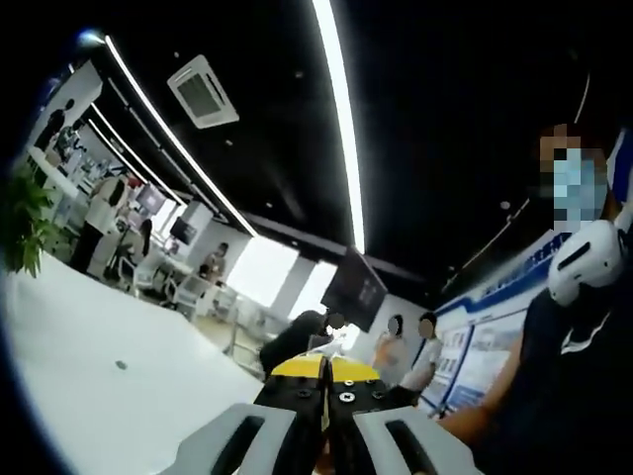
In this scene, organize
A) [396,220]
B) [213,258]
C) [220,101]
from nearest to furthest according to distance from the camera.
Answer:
1. [220,101]
2. [396,220]
3. [213,258]

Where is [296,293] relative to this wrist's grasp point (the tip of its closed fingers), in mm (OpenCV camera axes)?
(-744, 769, 4836)

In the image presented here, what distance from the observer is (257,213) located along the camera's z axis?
4.504 m

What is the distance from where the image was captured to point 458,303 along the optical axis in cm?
311.7

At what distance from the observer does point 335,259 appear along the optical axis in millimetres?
4991

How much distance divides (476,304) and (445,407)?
1461 millimetres

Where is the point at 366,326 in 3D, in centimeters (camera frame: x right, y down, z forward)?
(26.2, 44.8, 134.5)

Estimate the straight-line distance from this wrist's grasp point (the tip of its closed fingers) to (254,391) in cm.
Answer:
87.1

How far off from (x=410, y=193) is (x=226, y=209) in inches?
192.61

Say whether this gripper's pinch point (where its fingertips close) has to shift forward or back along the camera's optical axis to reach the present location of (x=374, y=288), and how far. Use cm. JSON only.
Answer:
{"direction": "forward", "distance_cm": 120.1}

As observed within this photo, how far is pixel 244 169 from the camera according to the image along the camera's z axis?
300.7 cm

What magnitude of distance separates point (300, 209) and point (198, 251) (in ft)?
13.124

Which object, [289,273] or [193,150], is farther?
[289,273]

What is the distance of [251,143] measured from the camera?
235.7cm

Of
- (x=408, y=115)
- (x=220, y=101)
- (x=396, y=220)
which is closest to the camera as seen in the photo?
(x=408, y=115)

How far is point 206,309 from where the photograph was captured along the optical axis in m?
3.803

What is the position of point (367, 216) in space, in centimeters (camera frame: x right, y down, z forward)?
(57.4, -61.6, 292.9)

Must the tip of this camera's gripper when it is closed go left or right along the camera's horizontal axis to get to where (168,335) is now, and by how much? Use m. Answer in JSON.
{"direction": "left", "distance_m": 0.726}

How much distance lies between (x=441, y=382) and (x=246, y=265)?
5.046m

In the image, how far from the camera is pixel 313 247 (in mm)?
4872

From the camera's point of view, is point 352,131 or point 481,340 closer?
point 352,131

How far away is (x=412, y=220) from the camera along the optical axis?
8.448 ft

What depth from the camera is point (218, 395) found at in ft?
1.799

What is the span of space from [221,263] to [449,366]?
3776 millimetres

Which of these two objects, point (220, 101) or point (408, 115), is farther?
point (220, 101)

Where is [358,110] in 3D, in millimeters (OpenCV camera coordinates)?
(268, -1283, 1460)

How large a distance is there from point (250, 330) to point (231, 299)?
2.718 ft
